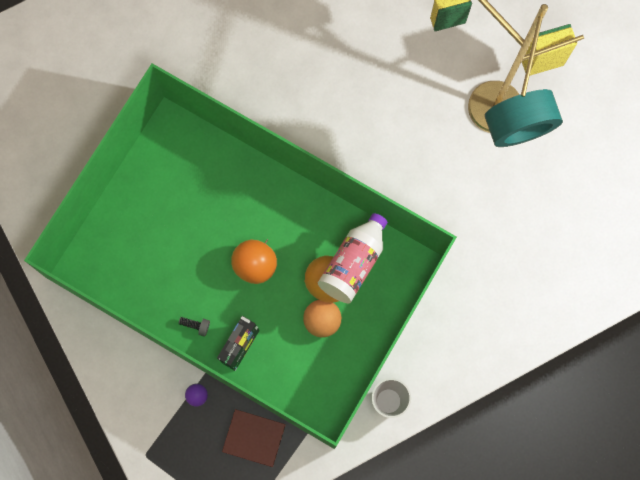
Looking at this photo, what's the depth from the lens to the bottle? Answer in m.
2.01m
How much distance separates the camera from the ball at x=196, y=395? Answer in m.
2.09m
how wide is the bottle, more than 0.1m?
No
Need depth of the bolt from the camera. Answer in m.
2.14m
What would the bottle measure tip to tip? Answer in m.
0.16m
